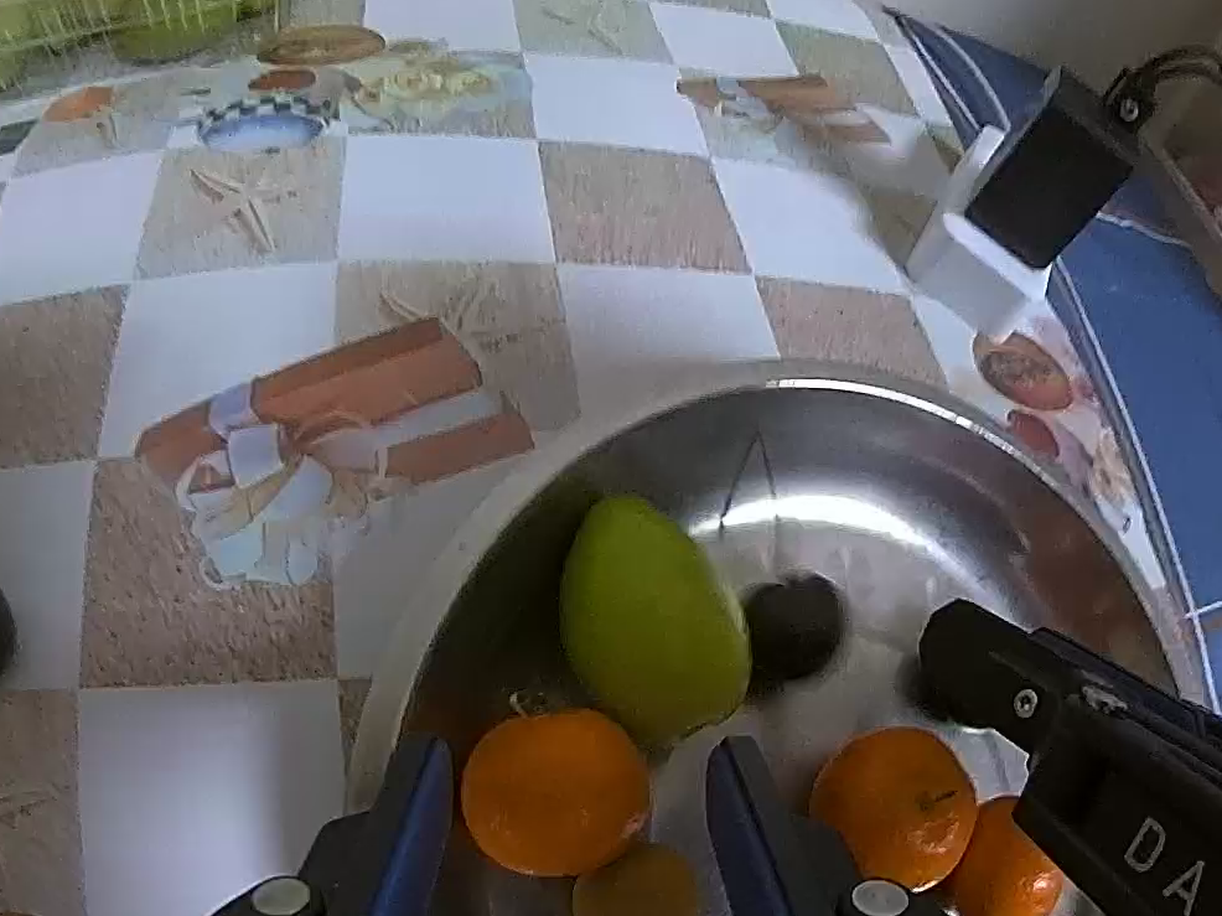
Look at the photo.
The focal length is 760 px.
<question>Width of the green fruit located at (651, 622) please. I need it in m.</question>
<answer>About 0.037 m.</answer>
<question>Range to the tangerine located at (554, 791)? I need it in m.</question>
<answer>About 0.134 m.</answer>
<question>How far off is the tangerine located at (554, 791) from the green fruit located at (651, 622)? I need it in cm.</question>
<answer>About 3.9 cm.</answer>
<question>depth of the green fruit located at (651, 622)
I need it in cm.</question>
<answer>About 15.1 cm.</answer>
